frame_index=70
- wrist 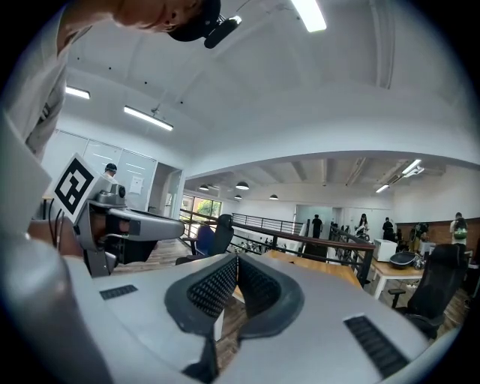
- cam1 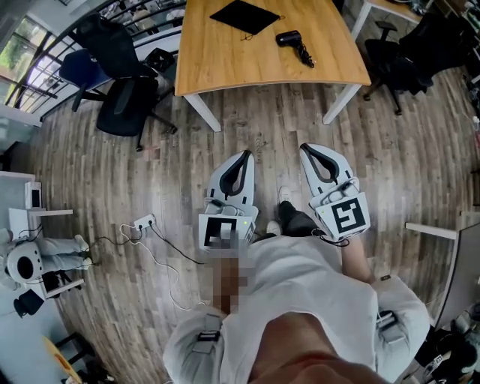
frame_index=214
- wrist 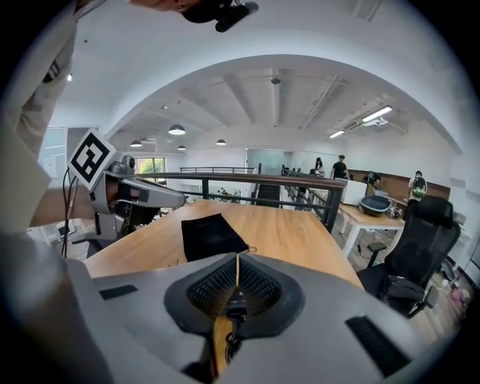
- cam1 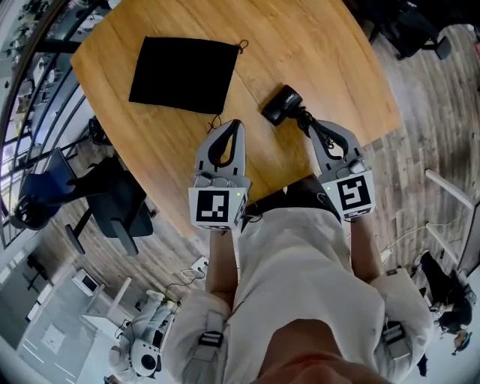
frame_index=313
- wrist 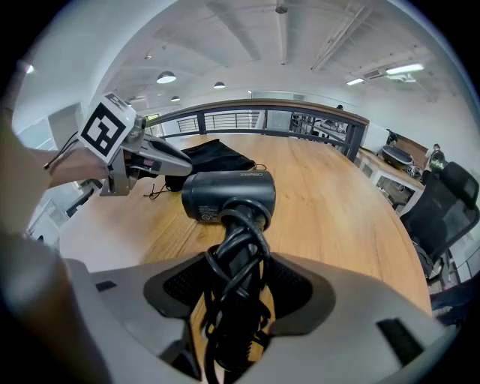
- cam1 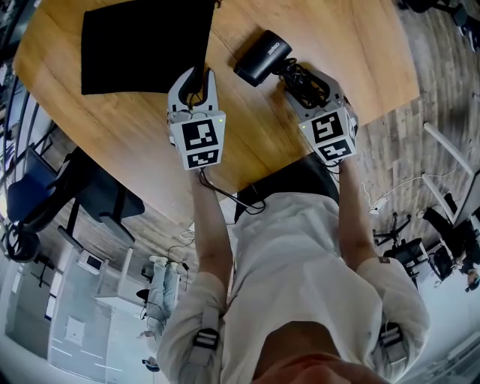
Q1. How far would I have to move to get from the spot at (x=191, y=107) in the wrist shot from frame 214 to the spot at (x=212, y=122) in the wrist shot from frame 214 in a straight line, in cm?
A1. 166

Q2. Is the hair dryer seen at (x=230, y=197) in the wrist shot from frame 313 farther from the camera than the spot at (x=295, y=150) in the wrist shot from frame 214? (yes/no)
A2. No

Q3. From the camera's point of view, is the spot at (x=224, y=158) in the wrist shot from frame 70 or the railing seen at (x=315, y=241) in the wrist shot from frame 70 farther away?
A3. spot at (x=224, y=158) in the wrist shot from frame 70

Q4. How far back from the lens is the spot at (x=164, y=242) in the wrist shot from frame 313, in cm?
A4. 14

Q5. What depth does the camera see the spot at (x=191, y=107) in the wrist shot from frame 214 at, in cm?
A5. 350

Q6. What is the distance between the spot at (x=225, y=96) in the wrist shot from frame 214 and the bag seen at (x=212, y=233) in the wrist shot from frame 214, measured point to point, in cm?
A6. 447

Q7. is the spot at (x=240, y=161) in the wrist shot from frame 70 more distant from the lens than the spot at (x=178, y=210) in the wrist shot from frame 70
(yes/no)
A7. No

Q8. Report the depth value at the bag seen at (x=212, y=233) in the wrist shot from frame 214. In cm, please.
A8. 51

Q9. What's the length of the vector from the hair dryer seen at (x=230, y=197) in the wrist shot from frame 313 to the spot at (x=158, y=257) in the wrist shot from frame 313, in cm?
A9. 13

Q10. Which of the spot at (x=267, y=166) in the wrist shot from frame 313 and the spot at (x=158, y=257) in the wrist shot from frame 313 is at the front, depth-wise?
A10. spot at (x=158, y=257) in the wrist shot from frame 313

